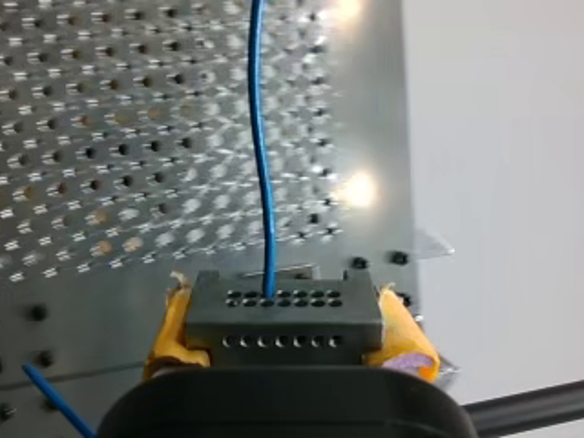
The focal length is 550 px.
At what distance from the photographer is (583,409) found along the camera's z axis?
45.9 centimetres

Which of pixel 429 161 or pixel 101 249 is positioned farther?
pixel 429 161

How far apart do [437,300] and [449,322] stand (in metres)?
0.022

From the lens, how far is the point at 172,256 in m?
0.356

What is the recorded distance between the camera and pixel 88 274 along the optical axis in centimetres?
34.6

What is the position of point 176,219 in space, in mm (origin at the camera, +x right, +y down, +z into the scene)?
(-75, 1, 354)

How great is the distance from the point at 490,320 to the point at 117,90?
322 mm

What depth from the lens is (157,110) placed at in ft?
1.137

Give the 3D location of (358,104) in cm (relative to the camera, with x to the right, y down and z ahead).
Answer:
(4.4, -7.6, 37.1)

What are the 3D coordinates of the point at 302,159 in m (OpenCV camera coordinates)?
(0.007, -0.039, 0.367)

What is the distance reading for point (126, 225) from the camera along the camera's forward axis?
0.348 m

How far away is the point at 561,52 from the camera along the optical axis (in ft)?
1.376

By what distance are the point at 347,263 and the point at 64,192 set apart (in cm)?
19.1

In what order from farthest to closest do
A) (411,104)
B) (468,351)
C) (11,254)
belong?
1. (468,351)
2. (411,104)
3. (11,254)

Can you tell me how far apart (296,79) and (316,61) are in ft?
0.059

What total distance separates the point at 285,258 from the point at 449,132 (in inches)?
6.06

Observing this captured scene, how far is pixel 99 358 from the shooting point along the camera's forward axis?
352mm

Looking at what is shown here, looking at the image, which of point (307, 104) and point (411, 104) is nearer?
point (307, 104)

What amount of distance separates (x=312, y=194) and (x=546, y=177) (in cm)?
19.1

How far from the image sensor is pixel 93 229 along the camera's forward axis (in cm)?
34.5

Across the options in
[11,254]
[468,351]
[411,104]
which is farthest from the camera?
[468,351]

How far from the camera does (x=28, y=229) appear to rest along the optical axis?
1.111 ft
